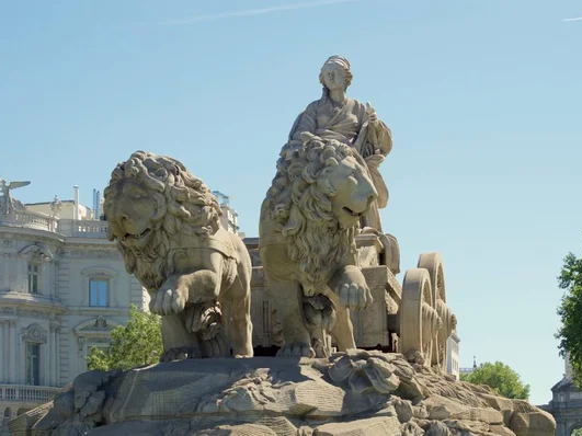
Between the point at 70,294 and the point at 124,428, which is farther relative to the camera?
the point at 70,294

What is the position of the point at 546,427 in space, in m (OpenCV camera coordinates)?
(2.69, 2.21, 16.62)

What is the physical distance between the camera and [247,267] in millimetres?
15967

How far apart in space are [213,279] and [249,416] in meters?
1.96

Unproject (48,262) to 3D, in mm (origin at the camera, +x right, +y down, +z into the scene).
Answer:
(-10261, 1880, 66649)

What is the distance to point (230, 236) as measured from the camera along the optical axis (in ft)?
51.6

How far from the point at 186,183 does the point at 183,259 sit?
2.40 feet

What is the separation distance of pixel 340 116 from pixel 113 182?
4.90 meters

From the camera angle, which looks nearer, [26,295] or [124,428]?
[124,428]

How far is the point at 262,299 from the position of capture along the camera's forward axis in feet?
56.8

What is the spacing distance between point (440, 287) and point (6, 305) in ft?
154

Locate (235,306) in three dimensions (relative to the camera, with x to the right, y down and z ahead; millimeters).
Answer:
(-565, 892, 15920)

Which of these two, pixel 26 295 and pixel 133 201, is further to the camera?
pixel 26 295

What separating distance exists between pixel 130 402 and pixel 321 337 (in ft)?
7.90

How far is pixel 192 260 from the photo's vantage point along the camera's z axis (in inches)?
595

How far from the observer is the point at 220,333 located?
52.0 feet

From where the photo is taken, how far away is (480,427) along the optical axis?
596 inches

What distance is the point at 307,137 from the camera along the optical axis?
49.8ft

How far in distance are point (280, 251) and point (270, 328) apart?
203 cm

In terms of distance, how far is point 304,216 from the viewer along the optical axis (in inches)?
592

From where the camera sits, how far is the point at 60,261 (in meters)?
67.6
